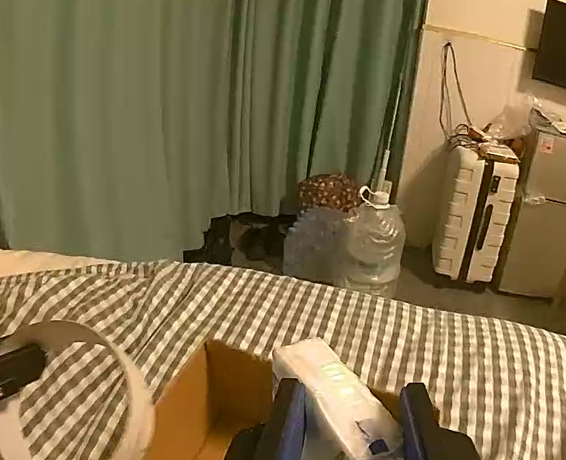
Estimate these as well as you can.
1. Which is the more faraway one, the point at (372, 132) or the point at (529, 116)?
point at (372, 132)
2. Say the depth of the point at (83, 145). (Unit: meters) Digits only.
1.17
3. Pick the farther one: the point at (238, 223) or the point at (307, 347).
point at (238, 223)
